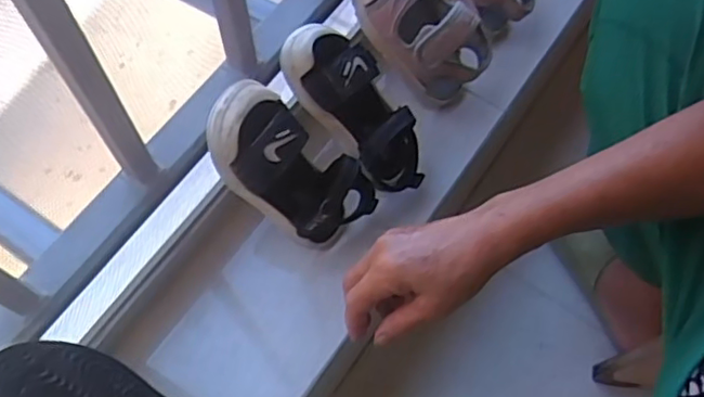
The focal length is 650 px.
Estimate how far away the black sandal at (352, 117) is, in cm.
58.8
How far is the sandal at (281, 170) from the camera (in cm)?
56.1
